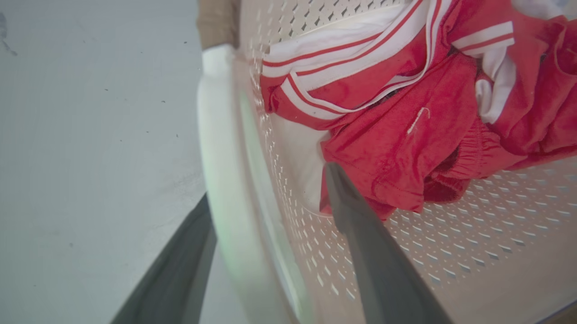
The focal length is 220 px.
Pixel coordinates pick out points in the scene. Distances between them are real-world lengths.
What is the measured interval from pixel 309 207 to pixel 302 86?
0.119 meters

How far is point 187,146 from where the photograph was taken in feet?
0.777

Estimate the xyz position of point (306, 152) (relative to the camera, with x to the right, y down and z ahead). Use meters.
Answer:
(0.020, -0.003, 0.234)

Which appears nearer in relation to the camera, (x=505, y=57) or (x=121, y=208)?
(x=505, y=57)

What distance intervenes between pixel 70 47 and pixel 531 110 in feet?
1.341

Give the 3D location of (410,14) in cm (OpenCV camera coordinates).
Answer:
(11.2, -12.8, 19.5)

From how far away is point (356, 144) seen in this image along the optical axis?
212 mm

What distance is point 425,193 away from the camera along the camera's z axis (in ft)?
0.732

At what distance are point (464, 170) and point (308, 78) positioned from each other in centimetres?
15.8

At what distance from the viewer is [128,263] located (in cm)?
25.0

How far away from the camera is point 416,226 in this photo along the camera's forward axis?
210 millimetres

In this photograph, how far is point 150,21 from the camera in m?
0.210

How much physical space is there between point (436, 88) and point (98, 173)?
1.148 ft

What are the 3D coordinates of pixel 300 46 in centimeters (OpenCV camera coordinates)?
(1.2, -9.8, 19.7)

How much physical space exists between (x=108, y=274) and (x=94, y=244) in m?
0.039

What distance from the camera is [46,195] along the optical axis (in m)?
0.233

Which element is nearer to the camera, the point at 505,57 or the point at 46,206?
the point at 505,57

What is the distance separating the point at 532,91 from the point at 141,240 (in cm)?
38.9

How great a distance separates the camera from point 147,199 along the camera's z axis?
243mm

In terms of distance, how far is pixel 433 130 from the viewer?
194 mm

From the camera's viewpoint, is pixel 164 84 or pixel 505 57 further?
pixel 164 84
